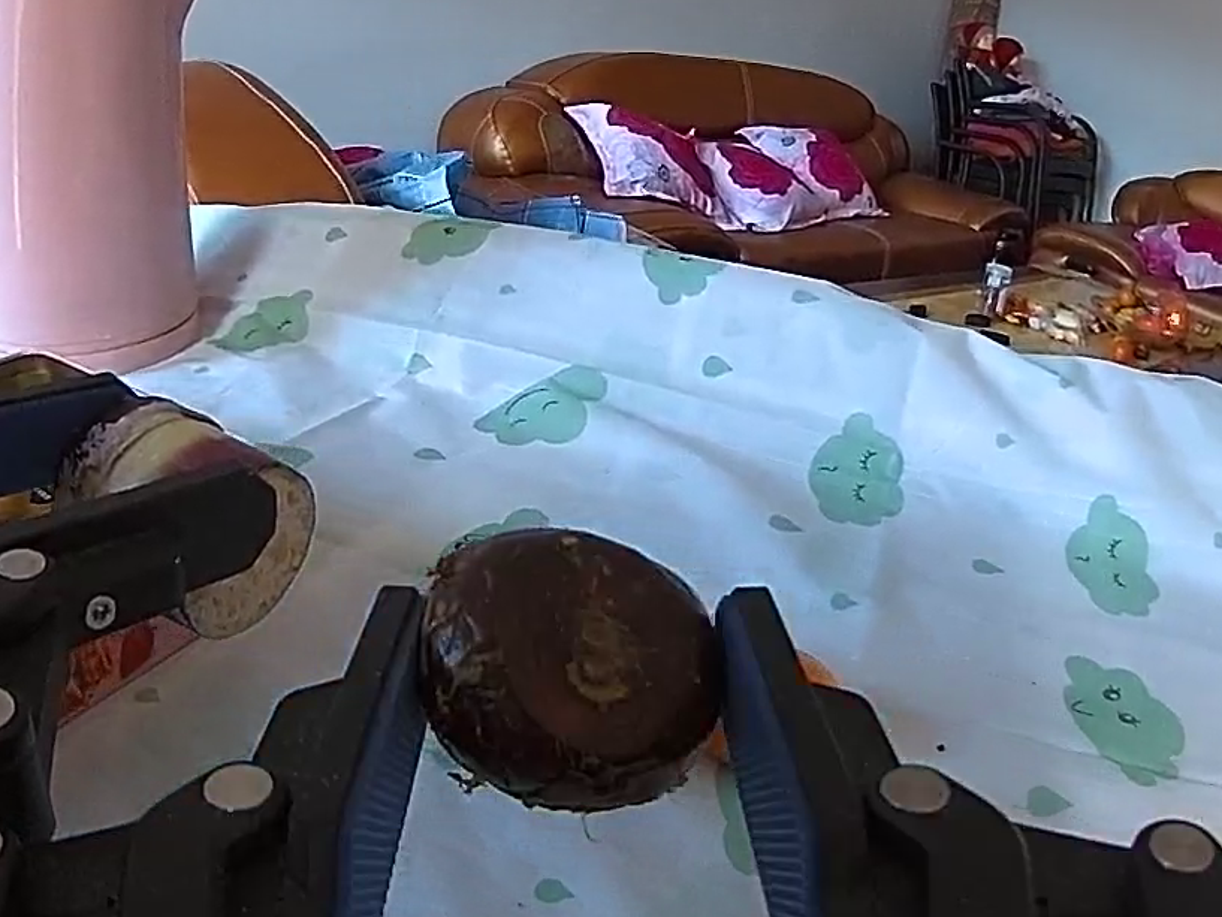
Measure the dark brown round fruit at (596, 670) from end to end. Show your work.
True size ≈ 3.6 cm
Endpoints: (422, 670), (720, 670)
Size in pixels = 720 - 422 = 298 px
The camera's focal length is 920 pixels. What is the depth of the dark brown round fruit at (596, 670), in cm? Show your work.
Distance from the camera = focal length · true size / size in pixels = 920 · 3.6 / 298 = 11.1 cm
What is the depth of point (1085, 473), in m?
0.36
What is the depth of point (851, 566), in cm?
32.1
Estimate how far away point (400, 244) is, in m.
0.51
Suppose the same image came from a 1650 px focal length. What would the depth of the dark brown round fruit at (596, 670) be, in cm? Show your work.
Distance from the camera = focal length · true size / size in pixels = 1650 · 3.6 / 298 = 19.9 cm
